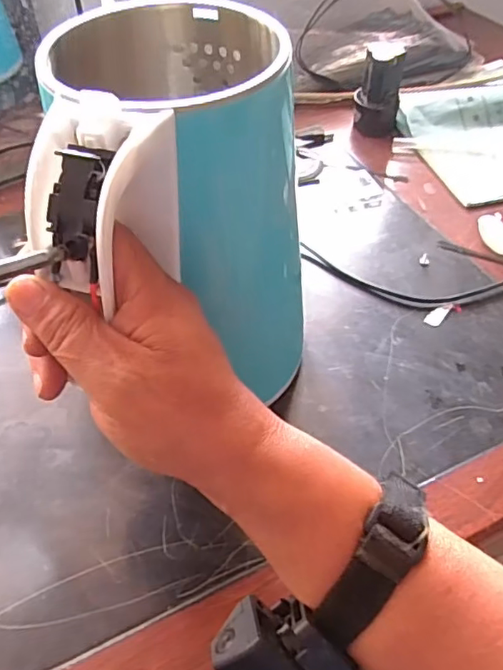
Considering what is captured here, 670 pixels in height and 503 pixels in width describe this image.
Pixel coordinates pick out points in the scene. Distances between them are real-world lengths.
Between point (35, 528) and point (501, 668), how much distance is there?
25.9 cm

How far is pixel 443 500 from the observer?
0.35m

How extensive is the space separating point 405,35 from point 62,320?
64.1 cm

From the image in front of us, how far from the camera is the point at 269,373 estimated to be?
38.3cm

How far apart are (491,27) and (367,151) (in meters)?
0.41

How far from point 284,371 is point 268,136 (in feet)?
0.55

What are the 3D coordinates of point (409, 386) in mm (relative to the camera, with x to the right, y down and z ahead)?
(114, 38, 407)

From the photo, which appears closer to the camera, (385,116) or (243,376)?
(243,376)

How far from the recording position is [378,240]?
1.680 feet

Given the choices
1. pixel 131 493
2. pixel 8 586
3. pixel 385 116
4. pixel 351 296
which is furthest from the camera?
pixel 385 116

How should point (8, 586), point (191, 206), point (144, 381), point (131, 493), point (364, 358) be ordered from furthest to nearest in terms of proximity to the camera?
point (364, 358) → point (131, 493) → point (8, 586) → point (191, 206) → point (144, 381)

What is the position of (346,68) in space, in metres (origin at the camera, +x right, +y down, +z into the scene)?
(0.112, -0.317, 0.669)

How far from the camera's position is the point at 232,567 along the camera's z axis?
0.32 m

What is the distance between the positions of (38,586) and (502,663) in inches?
9.50

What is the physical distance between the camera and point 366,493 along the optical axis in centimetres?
24.4

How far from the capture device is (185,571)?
323mm

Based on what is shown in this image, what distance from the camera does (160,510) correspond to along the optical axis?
34.6 cm

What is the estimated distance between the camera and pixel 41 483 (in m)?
0.36

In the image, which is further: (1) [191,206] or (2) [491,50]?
(2) [491,50]

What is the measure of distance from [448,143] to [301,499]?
0.50 metres

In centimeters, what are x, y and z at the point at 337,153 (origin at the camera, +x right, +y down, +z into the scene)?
(9.3, -19.6, 60.8)

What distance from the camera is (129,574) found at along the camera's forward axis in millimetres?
322

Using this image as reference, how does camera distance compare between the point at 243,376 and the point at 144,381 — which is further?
the point at 243,376
